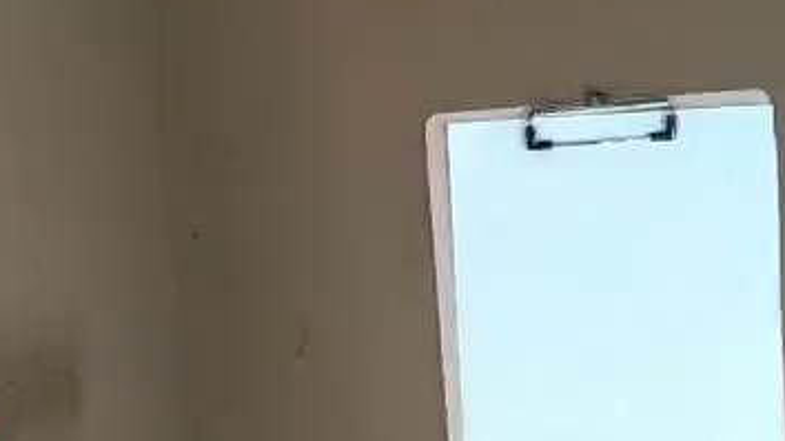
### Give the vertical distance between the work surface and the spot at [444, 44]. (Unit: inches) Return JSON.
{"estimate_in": 0.0}

